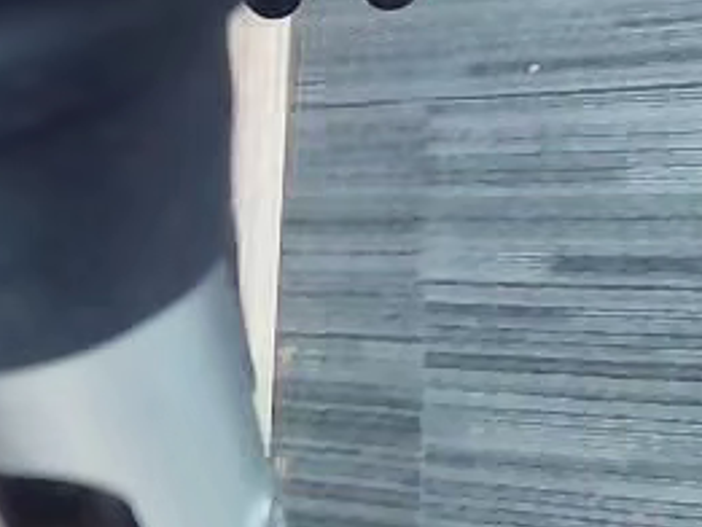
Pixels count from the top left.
The camera sees pixel (168,332) at a depth of 0.070m.
Pixel (477,146) sits 0.601m from the camera.
Measured from the camera, pixel (307,192) is 0.639m away.
Looking through the camera, pixel (536,36) is about 0.592m away.
Pixel (598,146) has a depth from the camera of 0.578m.
The z-distance from the camera to pixel (474,423) is 0.594m.
